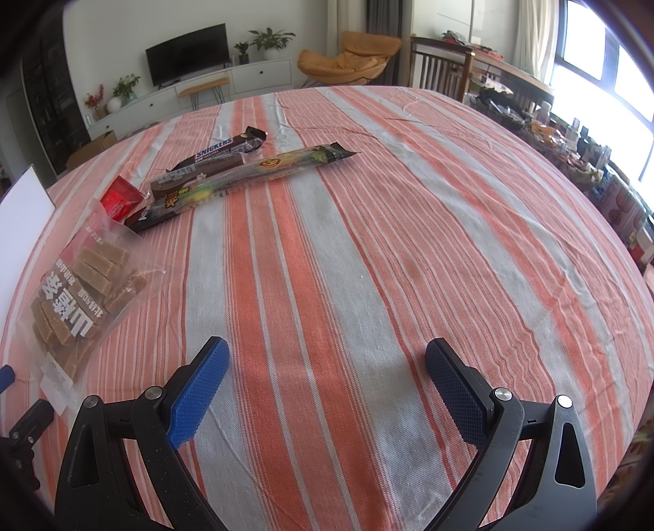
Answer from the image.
- How distant is the spot at pixel (469, 344) from the spot at pixel (321, 88) in mm? Digits only.
= 517
- distance camera the spot at pixel (189, 109)
I need it in mm. Digits only.
= 1912
- What's the z-distance of the spot at pixel (185, 253) from the camera in mm? Digits only.
= 155
- Determine the distance from the spot at pixel (131, 302) to the spot at pixel (257, 239). I need it in mm. Digits only.
= 99
- The spot at pixel (257, 239) is less than 200 millimetres from camera, true? Yes or no?
= Yes
- How far does the spot at pixel (469, 344) lie from the point of view of this shot in mm? Digits only.
= 113
- How far off is the spot at pixel (435, 447) from whoever took this picture in mm? Digits only.
= 84
- How far is the spot at pixel (131, 302) from where the picture was taken in mm? Digits only.
= 131
